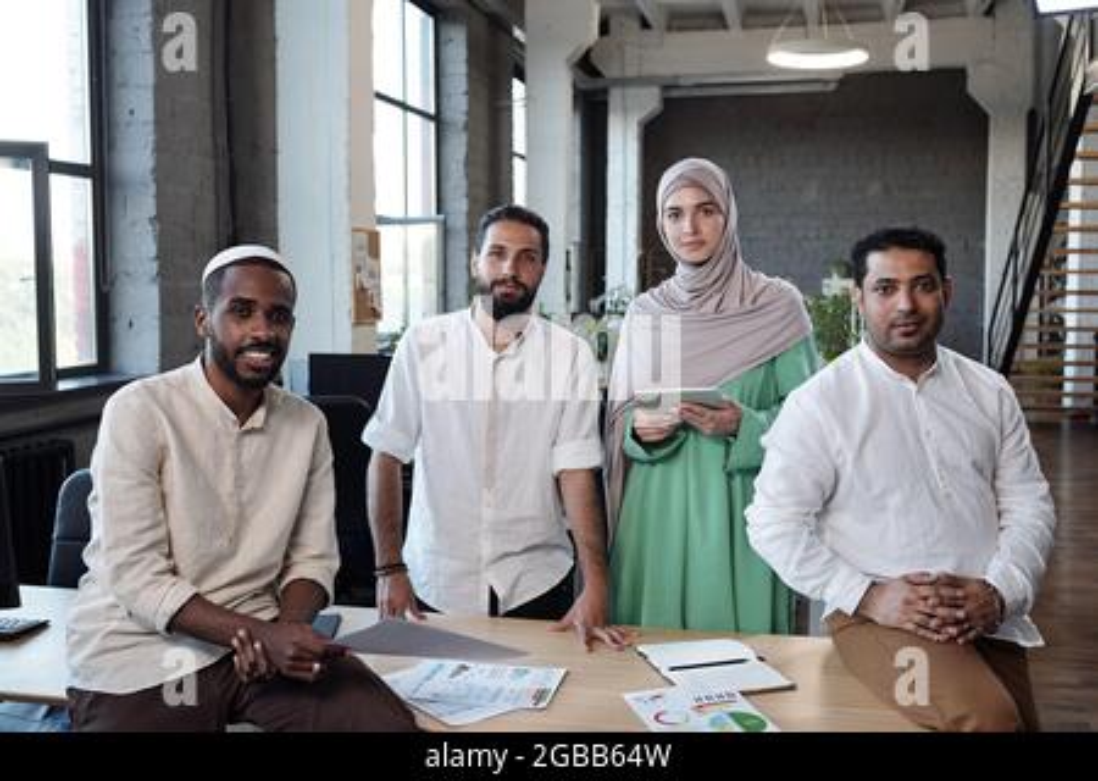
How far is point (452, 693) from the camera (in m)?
1.714
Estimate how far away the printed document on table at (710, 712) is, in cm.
169.2
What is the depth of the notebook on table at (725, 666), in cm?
188.2
